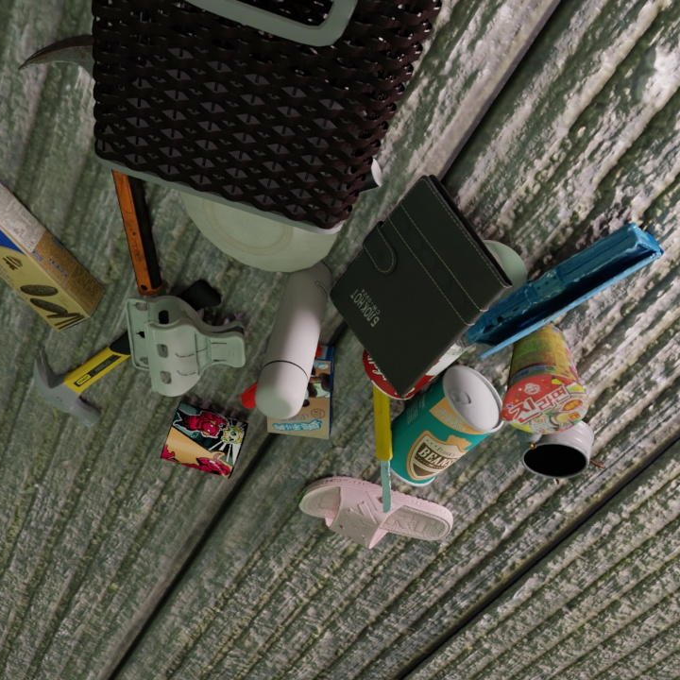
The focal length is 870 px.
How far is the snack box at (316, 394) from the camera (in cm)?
115.8
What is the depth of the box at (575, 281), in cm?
99.0
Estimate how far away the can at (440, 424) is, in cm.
114.0
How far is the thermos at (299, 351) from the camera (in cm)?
96.5
